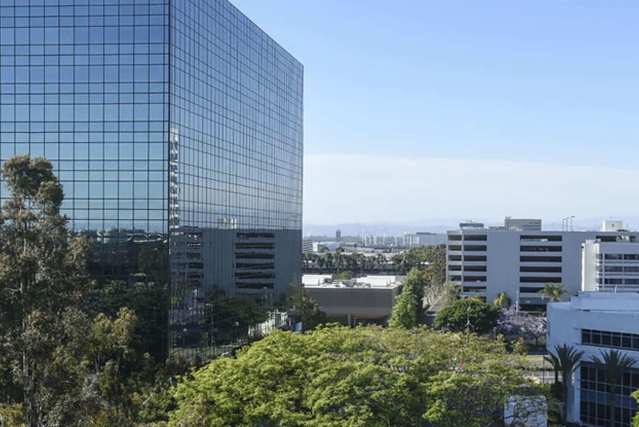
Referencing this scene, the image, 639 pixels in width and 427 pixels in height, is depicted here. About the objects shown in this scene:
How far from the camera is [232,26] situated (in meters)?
81.6

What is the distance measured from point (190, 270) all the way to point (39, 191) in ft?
129

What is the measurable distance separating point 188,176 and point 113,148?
6.51m

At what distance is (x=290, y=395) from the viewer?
133 feet

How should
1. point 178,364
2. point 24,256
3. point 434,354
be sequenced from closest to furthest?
1. point 24,256
2. point 178,364
3. point 434,354

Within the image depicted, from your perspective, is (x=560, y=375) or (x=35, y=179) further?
(x=560, y=375)

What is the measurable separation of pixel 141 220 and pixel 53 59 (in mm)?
15058

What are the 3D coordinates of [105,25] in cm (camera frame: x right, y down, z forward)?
(-1716, -1508, 6761)

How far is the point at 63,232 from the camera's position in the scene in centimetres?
2992

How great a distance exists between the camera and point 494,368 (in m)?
43.8

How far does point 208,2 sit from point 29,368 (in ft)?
174

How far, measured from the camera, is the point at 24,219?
95.3ft

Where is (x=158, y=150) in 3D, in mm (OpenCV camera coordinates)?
(-12959, -5047, 66942)

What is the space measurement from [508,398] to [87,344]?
80.2 feet

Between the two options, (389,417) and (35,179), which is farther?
(389,417)

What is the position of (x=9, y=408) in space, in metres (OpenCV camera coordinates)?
(-9.56, 6.03, 25.61)

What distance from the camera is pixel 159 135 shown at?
66924mm

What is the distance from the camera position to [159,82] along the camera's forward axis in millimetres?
66846

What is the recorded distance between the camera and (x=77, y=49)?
67947 mm

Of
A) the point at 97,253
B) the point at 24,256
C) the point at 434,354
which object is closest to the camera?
the point at 24,256

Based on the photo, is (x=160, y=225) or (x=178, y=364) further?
(x=160, y=225)

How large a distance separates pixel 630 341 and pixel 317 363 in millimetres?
35278

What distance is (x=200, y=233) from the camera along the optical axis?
72.1 metres
